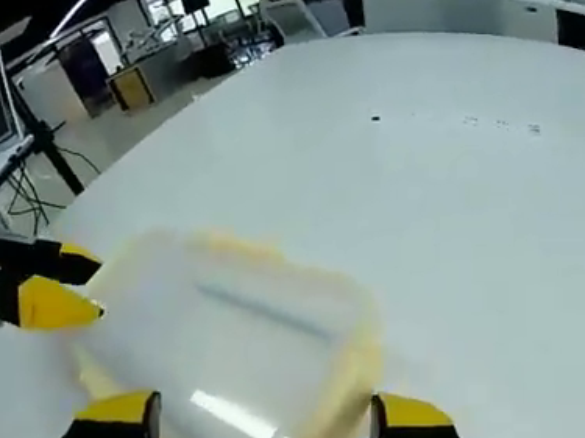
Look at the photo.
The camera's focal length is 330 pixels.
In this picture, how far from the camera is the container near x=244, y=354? 20.6 centimeters
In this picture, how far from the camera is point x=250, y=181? 37.4 centimeters
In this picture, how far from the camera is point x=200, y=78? 458.1 centimeters
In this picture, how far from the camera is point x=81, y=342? 25.0 centimeters
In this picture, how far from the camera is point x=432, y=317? 19.0 centimeters
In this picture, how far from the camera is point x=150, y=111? 401.2 centimeters
